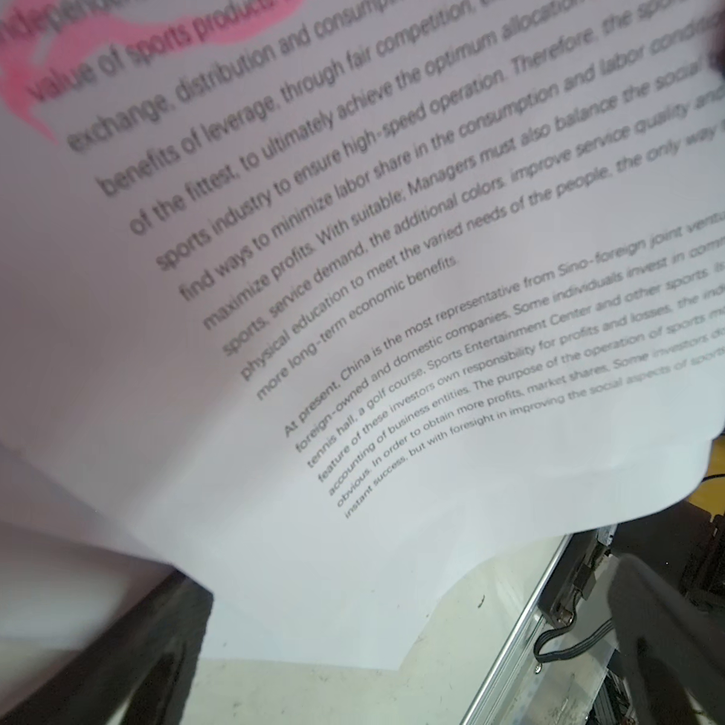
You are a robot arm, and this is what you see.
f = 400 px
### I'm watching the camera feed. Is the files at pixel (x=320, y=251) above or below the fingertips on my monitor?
above

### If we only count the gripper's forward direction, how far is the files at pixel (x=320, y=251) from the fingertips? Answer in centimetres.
2.8

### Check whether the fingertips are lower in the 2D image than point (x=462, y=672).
no

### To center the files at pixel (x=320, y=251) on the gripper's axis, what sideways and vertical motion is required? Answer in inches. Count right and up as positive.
(-0.7, 2.7)

